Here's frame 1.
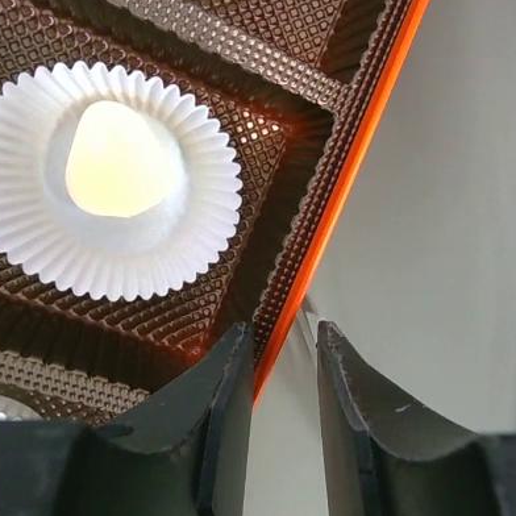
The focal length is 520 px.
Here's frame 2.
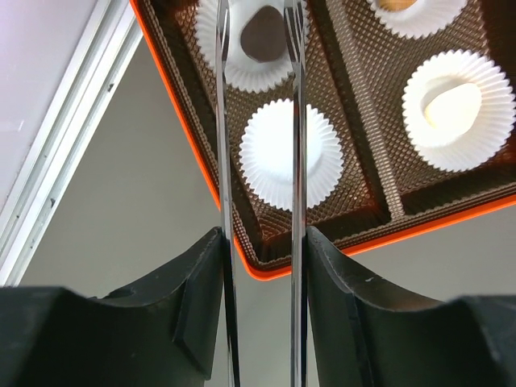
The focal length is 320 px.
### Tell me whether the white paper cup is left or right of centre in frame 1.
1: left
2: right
1

